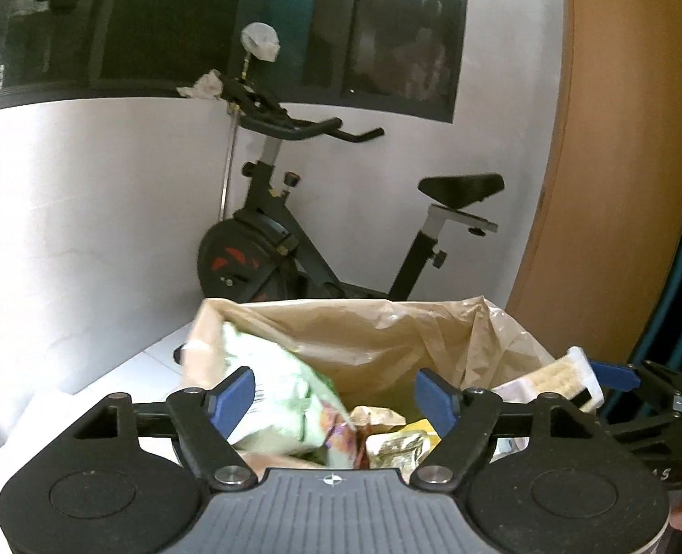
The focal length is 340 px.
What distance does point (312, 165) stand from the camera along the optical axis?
1.291 metres

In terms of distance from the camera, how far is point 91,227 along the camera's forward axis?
883 mm

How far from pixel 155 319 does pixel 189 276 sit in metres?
0.237

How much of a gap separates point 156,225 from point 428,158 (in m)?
1.008

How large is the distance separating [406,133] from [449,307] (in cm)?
93.4

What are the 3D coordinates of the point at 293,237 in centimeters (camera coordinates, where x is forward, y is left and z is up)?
(111.5, 15.5, 12.8)

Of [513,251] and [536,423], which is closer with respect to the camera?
[536,423]

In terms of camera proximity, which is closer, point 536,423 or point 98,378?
point 536,423

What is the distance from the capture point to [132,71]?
91.0 cm

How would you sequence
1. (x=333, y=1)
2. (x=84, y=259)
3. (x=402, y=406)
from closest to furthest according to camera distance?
(x=402, y=406) < (x=84, y=259) < (x=333, y=1)

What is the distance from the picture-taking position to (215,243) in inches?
48.73

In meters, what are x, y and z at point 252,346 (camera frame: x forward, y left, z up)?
(0.296, 0.079, -0.061)

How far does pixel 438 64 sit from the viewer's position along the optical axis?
102.8cm

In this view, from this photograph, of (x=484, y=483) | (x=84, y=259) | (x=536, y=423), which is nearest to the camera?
(x=484, y=483)

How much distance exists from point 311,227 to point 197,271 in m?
0.525

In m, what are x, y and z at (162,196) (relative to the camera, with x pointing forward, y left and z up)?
(1.131, 0.656, 0.303)

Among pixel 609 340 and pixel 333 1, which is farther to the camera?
pixel 333 1

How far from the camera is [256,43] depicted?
1210 mm

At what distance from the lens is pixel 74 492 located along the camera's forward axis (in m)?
0.041

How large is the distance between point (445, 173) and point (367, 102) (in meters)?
0.425

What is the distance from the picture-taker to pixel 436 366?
1.233ft

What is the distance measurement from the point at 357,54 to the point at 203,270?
1.076m

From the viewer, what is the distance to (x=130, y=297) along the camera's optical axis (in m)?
1.101
